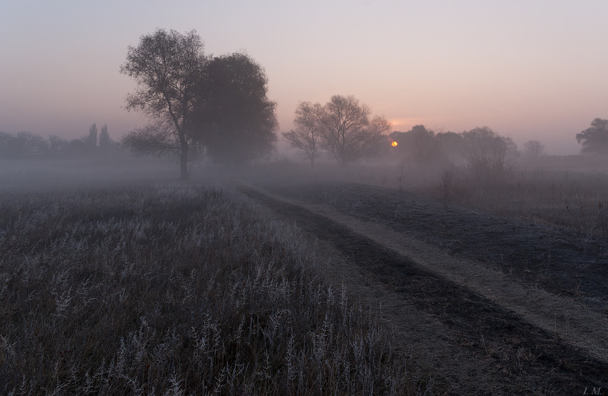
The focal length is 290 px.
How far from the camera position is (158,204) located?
1110cm

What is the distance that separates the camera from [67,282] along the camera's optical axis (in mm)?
4051

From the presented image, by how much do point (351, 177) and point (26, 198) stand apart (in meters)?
22.9

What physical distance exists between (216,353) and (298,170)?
36.0m

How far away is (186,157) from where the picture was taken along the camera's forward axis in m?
31.4

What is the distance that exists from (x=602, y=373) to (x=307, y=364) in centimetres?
287

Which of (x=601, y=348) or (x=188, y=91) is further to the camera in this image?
(x=188, y=91)

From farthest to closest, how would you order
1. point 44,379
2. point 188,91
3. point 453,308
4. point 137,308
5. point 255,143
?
point 255,143, point 188,91, point 453,308, point 137,308, point 44,379

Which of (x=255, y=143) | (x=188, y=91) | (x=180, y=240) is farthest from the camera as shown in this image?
(x=255, y=143)

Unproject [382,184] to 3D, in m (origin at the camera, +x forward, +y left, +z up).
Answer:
(21.89, -5.88, 1.02)

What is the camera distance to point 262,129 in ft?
120

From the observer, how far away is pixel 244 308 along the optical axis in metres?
3.73

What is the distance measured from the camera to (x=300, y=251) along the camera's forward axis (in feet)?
20.7

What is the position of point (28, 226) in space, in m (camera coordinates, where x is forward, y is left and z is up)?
(6.96, 6.53, -0.69)

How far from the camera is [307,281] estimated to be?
4910mm

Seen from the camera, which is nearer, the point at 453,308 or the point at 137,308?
the point at 137,308

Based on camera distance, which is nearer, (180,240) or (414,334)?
(414,334)

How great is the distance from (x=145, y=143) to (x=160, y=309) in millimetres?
28887

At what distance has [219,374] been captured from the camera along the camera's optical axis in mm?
2434

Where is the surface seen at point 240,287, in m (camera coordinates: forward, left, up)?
(4.27, 0.93, -1.31)

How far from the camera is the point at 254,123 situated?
1383 inches

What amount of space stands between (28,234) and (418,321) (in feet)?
26.2

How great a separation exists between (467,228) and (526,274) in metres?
3.03
